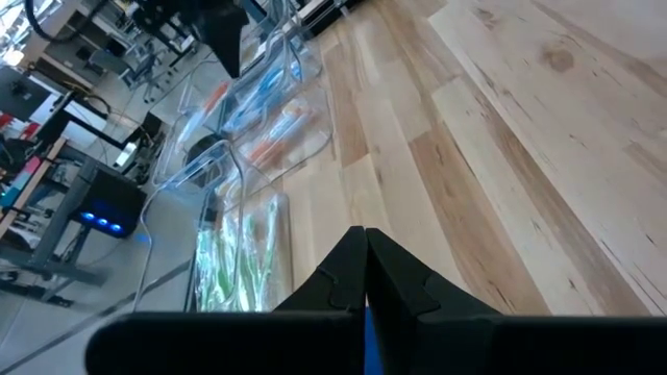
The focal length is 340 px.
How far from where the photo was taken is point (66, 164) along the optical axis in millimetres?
3434

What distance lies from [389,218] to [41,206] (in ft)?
13.030

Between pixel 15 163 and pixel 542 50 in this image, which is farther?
pixel 15 163

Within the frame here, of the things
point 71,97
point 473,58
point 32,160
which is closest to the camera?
point 473,58

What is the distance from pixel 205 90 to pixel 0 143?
12.725 feet

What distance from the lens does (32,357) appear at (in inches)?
122.91

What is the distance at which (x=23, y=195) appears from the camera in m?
2.802

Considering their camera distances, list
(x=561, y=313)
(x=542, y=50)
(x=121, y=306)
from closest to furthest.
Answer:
(x=561, y=313) < (x=542, y=50) < (x=121, y=306)

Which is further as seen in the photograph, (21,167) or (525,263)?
(21,167)

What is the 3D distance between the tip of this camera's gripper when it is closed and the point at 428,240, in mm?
196

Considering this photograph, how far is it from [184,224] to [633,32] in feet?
9.441

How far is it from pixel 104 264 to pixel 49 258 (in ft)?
1.639

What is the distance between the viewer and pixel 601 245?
21.3 cm

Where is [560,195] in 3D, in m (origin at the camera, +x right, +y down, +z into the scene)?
(0.164, 0.003, 0.244)

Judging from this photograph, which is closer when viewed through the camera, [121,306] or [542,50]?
[542,50]

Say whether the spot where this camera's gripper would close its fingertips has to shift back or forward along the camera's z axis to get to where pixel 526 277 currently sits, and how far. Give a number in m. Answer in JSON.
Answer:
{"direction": "forward", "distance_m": 0.121}

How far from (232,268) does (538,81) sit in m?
0.383

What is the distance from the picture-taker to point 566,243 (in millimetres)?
226

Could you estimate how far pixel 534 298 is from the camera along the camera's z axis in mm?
221

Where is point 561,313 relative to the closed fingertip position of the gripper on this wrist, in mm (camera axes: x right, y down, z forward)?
(131, 57, 99)

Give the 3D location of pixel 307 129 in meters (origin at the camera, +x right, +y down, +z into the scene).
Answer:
(-0.041, -0.090, 0.501)

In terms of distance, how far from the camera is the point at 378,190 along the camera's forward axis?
1.165 ft

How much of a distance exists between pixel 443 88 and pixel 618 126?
170mm

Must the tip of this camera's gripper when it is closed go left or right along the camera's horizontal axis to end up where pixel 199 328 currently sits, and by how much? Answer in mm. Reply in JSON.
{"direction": "left", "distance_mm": 24}

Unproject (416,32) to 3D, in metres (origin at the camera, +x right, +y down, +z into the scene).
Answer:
(0.110, -0.217, 0.461)

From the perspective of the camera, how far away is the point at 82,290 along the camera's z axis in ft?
10.758

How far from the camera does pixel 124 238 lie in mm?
3304
